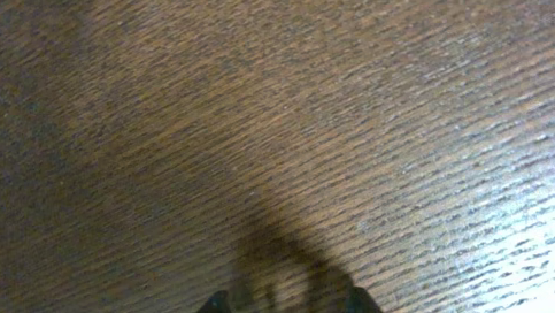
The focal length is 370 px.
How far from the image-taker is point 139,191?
0.322 feet

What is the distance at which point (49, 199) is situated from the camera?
0.101m

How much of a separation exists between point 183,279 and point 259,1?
0.074m

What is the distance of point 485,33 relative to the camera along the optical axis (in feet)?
0.281

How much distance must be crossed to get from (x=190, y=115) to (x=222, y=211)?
2.6 centimetres

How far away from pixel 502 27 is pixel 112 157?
100 mm

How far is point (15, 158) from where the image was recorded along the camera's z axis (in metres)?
0.100

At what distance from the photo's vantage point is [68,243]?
0.102m

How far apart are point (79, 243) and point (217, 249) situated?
3.9cm

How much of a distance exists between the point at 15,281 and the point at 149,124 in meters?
0.062

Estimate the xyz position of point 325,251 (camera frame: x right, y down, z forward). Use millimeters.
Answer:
(13, 25, 96)

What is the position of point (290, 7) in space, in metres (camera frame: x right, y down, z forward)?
(0.003, -0.035, 0.089)

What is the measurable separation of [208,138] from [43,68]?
47 millimetres

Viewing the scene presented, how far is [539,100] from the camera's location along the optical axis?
86 millimetres

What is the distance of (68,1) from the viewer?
94mm

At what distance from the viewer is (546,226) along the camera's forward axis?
9.0cm

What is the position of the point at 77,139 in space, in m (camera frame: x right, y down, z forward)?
(-0.053, -0.004, 0.098)

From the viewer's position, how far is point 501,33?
3.36 inches
